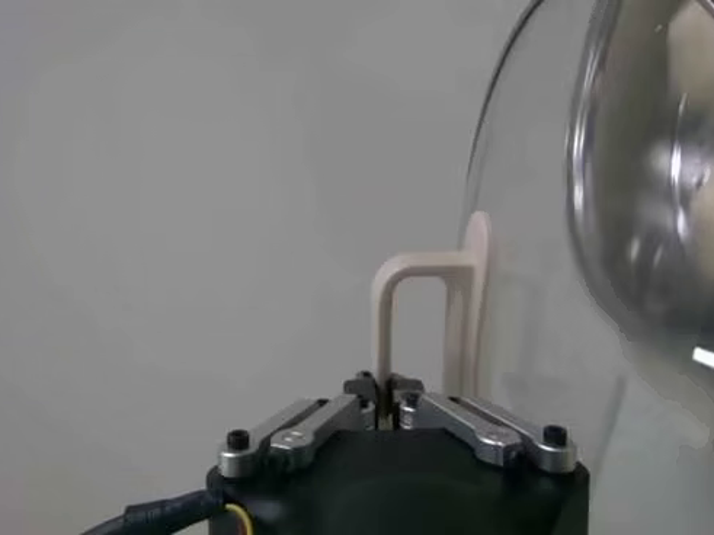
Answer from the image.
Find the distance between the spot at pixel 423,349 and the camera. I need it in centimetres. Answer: 57.5
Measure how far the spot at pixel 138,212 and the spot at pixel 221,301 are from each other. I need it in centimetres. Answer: 13.7
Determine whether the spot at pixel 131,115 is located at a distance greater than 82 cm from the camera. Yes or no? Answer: No
